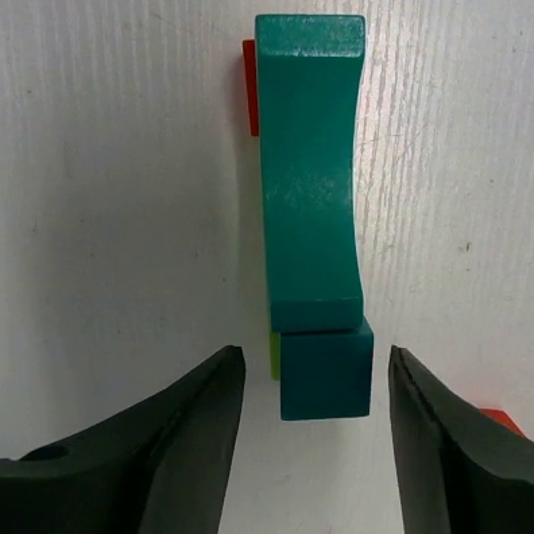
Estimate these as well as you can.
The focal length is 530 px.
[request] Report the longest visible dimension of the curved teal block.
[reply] 2.9 inches.
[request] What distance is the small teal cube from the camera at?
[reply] 5.5 inches.
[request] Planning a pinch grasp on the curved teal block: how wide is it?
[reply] 0.9 inches.
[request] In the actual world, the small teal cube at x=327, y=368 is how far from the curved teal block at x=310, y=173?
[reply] 2.0 inches.
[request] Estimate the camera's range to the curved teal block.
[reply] 5.2 inches.
